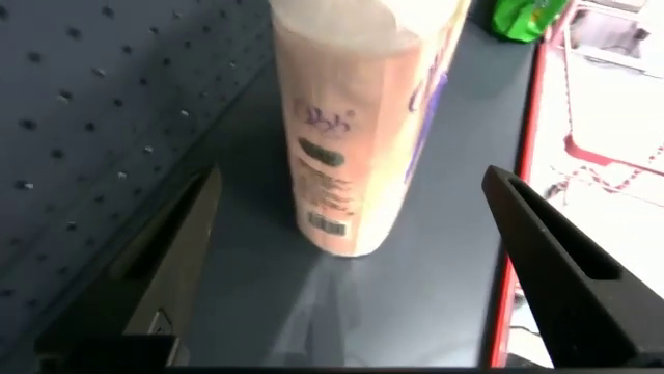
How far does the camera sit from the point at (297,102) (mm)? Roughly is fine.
Around 149 mm
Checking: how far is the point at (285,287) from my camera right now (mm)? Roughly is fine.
Around 263 mm
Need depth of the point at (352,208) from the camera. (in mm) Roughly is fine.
Around 211 mm
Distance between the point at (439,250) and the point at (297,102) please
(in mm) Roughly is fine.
Around 191 mm
